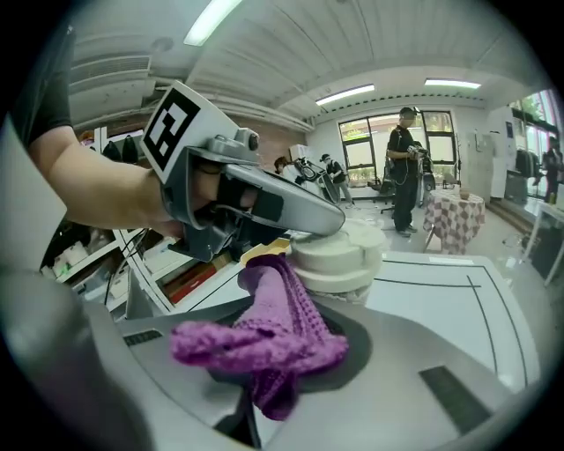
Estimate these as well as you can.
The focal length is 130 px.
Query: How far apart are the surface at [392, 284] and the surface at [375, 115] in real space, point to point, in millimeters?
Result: 5247 millimeters.
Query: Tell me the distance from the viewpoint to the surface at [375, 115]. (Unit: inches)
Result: 116.2 inches.
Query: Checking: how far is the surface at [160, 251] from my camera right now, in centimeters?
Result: 102.3 centimeters.
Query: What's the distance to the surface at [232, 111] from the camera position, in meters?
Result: 1.914 meters.
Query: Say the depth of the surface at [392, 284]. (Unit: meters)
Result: 0.244 meters.
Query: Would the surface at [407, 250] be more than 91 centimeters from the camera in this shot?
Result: Yes.
